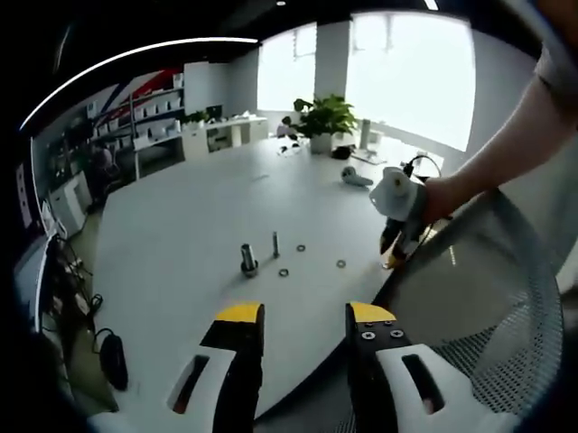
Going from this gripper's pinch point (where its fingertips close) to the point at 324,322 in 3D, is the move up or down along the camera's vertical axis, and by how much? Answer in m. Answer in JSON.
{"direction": "down", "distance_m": 0.112}

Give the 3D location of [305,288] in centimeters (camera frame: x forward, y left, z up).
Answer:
(33.3, -0.6, -12.1)

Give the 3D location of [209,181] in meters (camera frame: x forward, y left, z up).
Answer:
(0.707, 0.382, 0.162)

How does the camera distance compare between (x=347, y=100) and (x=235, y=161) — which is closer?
(x=235, y=161)

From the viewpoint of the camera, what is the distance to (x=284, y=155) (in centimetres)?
100.4

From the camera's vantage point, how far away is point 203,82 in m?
3.698

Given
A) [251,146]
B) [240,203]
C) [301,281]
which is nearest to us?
[301,281]

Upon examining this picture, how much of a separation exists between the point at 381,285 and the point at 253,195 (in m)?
0.469

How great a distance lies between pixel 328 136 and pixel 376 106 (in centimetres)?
169.6

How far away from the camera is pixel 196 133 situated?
2432 millimetres

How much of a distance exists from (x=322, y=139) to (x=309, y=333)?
1.010 metres

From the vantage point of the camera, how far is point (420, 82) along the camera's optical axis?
4.971ft

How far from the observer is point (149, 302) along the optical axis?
0.262 m

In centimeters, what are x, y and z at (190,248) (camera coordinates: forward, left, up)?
(39.7, 26.7, -6.5)

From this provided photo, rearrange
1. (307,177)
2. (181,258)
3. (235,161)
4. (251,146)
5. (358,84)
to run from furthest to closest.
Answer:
1. (358,84)
2. (251,146)
3. (235,161)
4. (307,177)
5. (181,258)

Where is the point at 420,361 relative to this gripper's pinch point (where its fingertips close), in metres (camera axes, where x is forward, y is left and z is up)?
(-0.076, -0.048, -0.003)

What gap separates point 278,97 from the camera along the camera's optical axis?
3339 millimetres

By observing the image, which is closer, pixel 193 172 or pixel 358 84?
pixel 193 172

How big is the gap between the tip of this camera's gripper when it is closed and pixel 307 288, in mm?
221

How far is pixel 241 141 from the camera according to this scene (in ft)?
11.739

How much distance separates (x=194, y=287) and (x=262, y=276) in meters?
0.139

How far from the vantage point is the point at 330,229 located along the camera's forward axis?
477mm

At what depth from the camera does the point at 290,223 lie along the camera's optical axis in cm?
49.4

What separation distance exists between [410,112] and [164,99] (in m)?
5.407

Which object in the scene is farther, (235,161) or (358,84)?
(358,84)

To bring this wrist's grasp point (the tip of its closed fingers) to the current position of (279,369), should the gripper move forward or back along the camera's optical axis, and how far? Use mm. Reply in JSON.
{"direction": "forward", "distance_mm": 86}

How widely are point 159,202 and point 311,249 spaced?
1.950 feet
